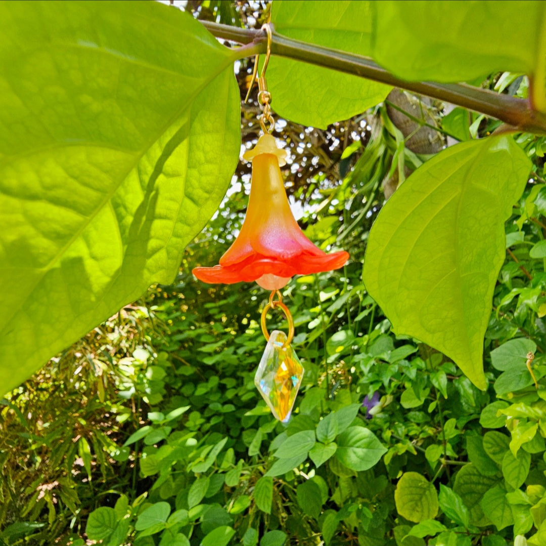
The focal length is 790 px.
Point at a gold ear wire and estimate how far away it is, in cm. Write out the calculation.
Location: (265, 63)
Opposite edges: (245, 103), (270, 26)
Size in pixels = √((270 − 245)² + (103 − 26)²) = 81 px
Actual size ≈ 1.7 cm
Distance = focal length × actual size ÷ size in pixels = 790 × 1.7 ÷ 81 = 16.6 cm
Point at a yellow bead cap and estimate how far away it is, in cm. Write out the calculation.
Location: (266, 149)
Opposite edges: (244, 152), (285, 151)
Size in pixels = √((285 − 244)² + (152 − 151)²) = 41 px
Actual size ≈ 1.1 cm
Distance = focal length × actual size ÷ size in pixels = 790 × 1.1 ÷ 41 = 21.2 cm
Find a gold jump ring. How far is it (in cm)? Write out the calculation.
Location: (284, 309)
Opposite edges: (272, 292), (285, 346)
Size in pixels = √((285 − 272)² + (346 − 292)²) = 56 px
Actual size ≈ 1.5 cm
Distance = focal length × actual size ÷ size in pixels = 790 × 1.5 ÷ 56 = 21.2 cm
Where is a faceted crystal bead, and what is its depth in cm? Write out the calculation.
Location: (279, 376)
Opposite edges: (277, 330), (283, 422)
Size in pixels = √((283 − 277)² + (422 − 330)²) = 92 px
Actual size ≈ 2.4 cm
Distance = focal length × actual size ÷ size in pixels = 790 × 2.4 ÷ 92 = 20.6 cm
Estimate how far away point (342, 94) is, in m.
0.20
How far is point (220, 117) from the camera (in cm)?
16.1
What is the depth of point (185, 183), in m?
0.16
